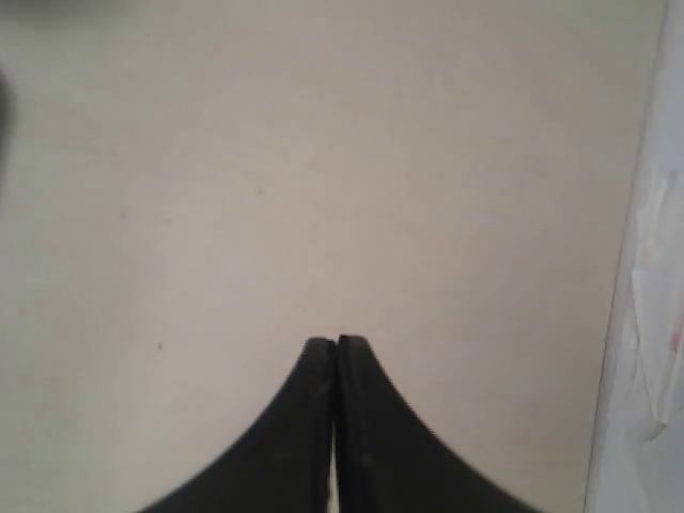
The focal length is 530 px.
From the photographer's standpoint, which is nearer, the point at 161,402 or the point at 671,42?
the point at 161,402

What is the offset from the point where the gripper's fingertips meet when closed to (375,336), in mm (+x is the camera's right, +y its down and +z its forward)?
(27, 43, 269)

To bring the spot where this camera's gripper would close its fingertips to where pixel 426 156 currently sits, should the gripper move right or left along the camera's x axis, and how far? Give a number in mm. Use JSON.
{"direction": "right", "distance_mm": 68}

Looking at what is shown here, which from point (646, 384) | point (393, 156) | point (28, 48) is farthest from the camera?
point (646, 384)

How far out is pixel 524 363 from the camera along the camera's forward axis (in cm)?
44.2

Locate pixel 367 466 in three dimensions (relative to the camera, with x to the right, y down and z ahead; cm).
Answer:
(0.4, 3.0, 6.9)

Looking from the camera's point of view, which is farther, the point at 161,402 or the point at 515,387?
the point at 515,387

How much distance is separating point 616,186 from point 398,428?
19.01 inches

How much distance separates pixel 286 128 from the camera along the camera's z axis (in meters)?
0.365

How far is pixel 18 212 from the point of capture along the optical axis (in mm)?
300

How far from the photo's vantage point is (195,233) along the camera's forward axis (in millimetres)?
339

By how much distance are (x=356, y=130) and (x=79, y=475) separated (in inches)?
11.07

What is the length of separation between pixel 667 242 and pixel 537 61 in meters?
0.218

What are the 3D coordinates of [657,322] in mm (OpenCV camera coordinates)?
(298, 82, 499)

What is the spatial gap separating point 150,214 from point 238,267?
0.213 ft

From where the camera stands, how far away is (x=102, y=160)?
318mm

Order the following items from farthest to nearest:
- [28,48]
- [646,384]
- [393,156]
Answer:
[646,384]
[393,156]
[28,48]

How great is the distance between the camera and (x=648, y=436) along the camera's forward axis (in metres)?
0.492

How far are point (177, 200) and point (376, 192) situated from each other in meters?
0.143

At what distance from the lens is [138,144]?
12.84 inches

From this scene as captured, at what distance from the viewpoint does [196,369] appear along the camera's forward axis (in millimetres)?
335

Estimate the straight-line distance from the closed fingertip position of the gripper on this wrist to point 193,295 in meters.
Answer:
0.235

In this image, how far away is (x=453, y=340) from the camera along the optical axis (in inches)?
16.38

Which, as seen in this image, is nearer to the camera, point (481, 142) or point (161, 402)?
point (161, 402)

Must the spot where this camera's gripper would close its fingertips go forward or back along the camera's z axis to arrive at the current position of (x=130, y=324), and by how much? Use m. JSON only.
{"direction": "forward", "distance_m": 0.201}

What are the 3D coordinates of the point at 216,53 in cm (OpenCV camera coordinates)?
(-8.1, -11.8, 34.6)

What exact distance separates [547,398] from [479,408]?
71mm
